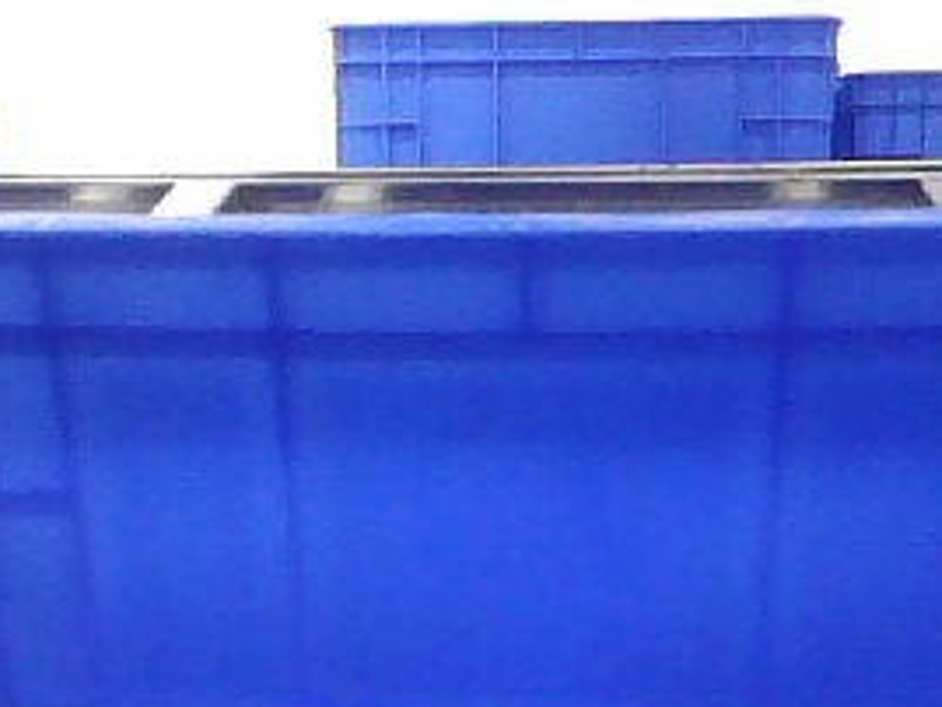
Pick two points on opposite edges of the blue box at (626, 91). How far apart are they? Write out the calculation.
Actual size ≈ 42.1 cm
Endpoints: (339, 97), (836, 88)
Size in the image = sqrt((836 - 339)^2 + (97 - 88)^2) = 497 px
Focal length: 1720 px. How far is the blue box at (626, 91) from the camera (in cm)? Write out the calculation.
Distance from the camera = focal length * actual size / size in the image = 1720 * 42.1 / 497 = 145.7 cm
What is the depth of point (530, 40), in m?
1.467
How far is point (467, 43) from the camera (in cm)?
147.3
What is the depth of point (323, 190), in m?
1.148
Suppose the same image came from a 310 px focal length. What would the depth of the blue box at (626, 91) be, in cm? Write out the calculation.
Distance from the camera = focal length * actual size / size in the image = 310 * 42.1 / 497 = 26.3 cm
